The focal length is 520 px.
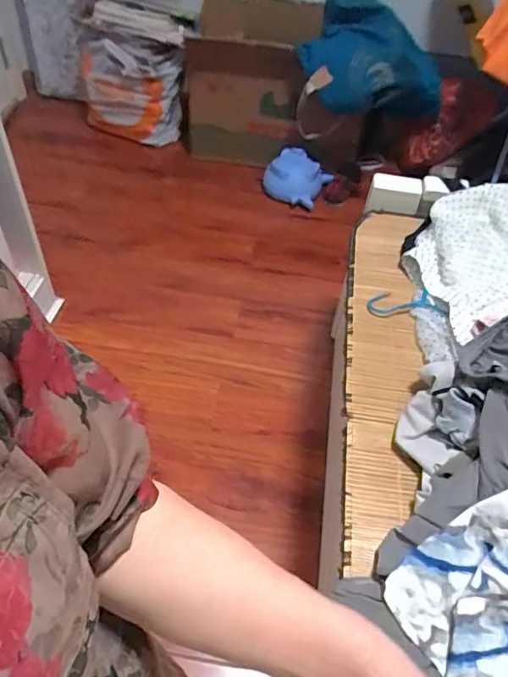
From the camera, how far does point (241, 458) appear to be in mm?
1176

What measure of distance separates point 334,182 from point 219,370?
3.184ft

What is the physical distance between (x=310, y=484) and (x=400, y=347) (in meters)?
0.426

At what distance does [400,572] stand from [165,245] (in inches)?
49.56

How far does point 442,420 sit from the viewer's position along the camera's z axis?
2.266ft

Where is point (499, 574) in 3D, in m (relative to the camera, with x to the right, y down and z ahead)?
(0.265, 0.254, 0.560)

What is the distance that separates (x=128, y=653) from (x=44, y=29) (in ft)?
8.259

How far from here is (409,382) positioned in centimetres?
79.9

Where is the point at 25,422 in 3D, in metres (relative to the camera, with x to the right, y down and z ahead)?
(-0.102, 0.038, 0.232)

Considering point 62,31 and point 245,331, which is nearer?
point 245,331

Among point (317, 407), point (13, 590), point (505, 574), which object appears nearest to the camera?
point (13, 590)

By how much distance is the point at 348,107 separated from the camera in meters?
1.791

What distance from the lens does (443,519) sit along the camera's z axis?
62.7 cm

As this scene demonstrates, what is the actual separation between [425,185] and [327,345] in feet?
1.590

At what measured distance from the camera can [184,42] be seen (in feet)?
6.094

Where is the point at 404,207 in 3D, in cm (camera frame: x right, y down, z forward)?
(30.8, -26.8, 106.4)

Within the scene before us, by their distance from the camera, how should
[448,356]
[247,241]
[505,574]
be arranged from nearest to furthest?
[505,574] → [448,356] → [247,241]

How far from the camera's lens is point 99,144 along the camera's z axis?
2.147 metres

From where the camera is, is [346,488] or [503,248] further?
[503,248]

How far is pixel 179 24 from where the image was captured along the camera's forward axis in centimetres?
187.2

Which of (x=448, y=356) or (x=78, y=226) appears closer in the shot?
(x=448, y=356)

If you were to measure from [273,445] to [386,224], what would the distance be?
21.47 inches

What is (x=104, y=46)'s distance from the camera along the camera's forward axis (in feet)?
6.464
